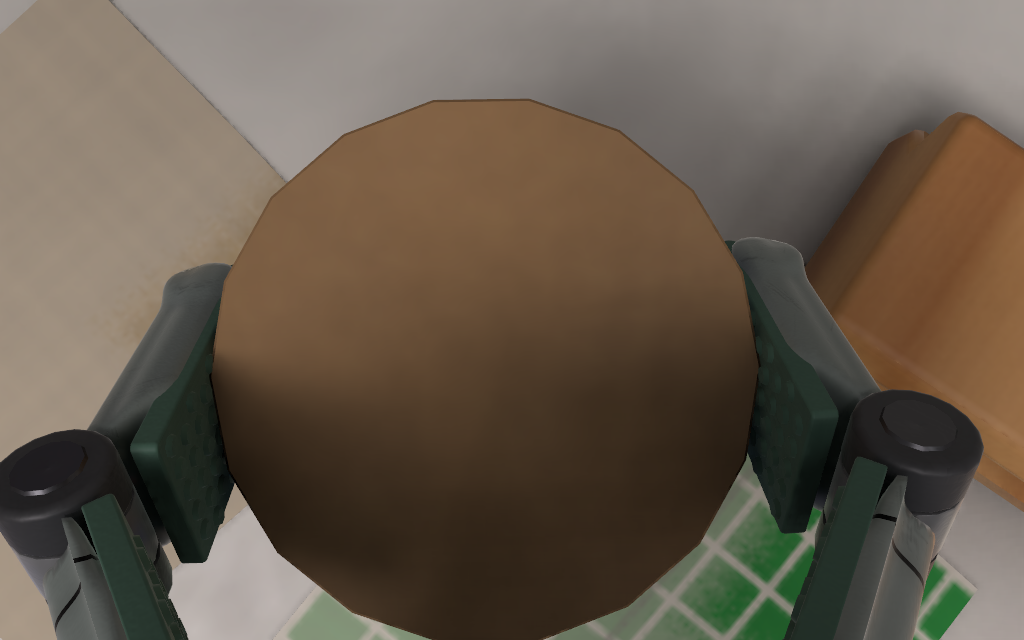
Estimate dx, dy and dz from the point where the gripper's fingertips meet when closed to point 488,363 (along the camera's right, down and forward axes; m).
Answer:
(0.001, 0.005, -0.020)

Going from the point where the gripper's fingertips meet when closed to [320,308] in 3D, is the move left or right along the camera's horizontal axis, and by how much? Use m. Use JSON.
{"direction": "left", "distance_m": 0.024}

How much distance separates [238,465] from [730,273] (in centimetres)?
7.8

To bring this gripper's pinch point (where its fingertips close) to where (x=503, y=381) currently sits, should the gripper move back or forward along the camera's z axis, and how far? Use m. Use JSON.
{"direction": "back", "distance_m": 0.020}

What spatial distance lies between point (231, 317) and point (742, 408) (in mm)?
77

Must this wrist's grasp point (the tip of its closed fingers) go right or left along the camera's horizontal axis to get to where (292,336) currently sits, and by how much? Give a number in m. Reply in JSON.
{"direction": "left", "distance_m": 0.028}

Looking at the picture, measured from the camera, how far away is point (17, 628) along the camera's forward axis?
0.23m

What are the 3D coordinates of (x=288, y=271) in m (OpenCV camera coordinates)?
(-0.033, -0.007, 0.116)

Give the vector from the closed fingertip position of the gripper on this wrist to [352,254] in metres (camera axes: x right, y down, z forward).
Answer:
(-0.019, -0.011, -0.021)

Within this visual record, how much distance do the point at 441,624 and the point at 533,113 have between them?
0.08 m

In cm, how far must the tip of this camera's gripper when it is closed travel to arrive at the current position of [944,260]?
12.0

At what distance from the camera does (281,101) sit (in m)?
0.23

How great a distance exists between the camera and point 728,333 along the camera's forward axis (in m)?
0.12

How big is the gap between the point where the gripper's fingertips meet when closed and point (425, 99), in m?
0.12

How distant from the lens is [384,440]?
116 millimetres

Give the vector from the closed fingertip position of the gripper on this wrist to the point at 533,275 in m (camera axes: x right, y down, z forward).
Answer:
(0.007, -0.008, -0.020)

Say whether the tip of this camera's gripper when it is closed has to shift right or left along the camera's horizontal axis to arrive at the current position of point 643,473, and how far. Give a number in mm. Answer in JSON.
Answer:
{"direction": "right", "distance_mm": 24}

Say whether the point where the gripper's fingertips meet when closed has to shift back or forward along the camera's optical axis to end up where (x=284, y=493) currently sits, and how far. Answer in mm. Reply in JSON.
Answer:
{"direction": "back", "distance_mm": 21}

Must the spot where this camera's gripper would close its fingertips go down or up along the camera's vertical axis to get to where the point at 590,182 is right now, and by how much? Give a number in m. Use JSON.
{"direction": "up", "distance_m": 0.022}

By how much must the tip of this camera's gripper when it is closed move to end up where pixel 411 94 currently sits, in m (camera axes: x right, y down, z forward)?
(-0.025, -0.068, 0.095)
